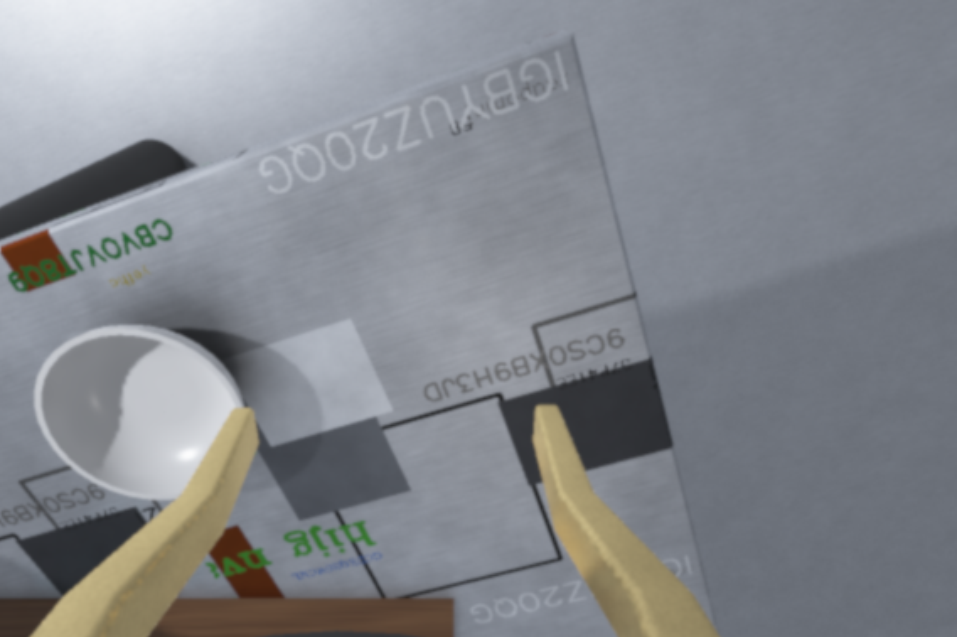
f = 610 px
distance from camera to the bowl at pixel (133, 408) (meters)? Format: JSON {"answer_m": 0.306}
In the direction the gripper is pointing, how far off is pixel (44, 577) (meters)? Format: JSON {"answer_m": 0.136}
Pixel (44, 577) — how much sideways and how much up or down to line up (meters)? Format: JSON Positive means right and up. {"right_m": -0.218, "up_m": -0.214}
